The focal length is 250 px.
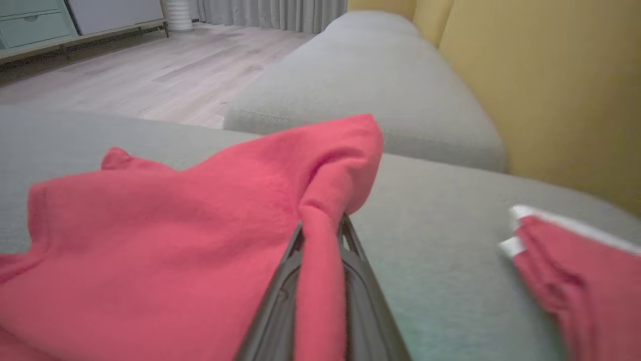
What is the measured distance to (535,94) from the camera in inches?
16.87

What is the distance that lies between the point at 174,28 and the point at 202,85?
1.822 metres

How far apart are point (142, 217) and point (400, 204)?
0.189m

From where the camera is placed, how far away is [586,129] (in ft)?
1.116

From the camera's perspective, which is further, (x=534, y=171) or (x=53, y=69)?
(x=53, y=69)

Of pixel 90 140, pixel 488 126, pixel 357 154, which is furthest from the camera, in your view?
pixel 488 126

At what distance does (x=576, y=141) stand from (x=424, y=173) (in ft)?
0.939

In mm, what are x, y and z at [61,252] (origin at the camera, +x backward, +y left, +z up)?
(-119, 132, -27)

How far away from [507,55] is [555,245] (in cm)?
60.2

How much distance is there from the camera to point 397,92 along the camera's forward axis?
49.6cm

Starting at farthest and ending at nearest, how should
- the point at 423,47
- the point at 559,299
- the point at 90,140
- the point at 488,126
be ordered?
the point at 423,47 > the point at 488,126 > the point at 90,140 > the point at 559,299

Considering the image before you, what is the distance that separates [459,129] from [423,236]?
1.093 feet

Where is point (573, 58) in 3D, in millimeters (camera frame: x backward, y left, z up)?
(-359, -392, 220)

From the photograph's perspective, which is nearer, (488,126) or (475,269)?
(475,269)

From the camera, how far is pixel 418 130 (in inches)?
16.90

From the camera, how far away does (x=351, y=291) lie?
0.068 meters

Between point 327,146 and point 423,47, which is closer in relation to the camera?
point 327,146

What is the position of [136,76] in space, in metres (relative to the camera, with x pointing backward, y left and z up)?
(-1.505, 1.158, 0.778)

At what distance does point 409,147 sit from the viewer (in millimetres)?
427

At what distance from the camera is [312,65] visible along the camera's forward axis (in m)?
0.589

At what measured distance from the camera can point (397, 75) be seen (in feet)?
1.878

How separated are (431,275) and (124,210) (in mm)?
186

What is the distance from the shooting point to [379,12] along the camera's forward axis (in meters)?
2.009
